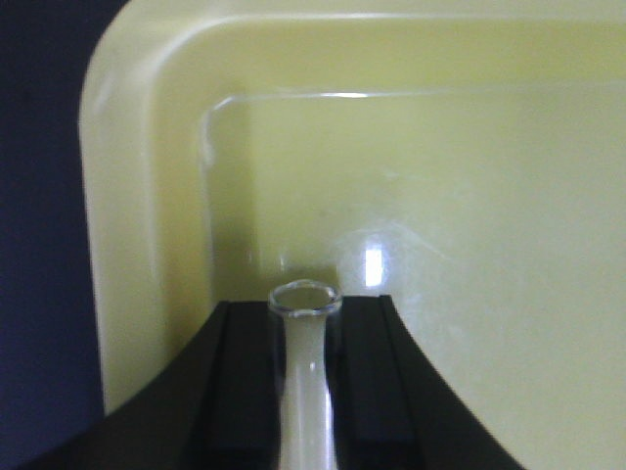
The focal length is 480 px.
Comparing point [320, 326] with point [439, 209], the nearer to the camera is point [320, 326].
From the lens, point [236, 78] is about twelve centimetres away.
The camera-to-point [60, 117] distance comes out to thirteen centimetres.
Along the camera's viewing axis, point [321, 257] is fourteen centimetres out.
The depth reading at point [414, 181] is fifteen centimetres.
